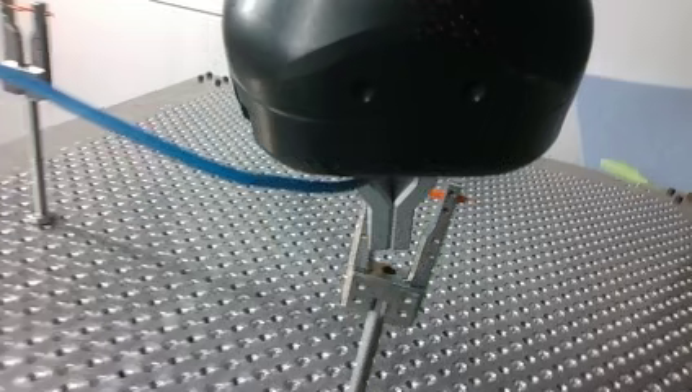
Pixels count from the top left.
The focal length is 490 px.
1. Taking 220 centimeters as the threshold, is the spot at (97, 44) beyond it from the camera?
no
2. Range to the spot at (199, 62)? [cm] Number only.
132
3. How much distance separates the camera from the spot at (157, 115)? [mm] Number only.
653
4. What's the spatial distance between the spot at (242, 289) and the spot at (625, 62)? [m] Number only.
1.16
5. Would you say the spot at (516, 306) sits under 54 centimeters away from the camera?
yes
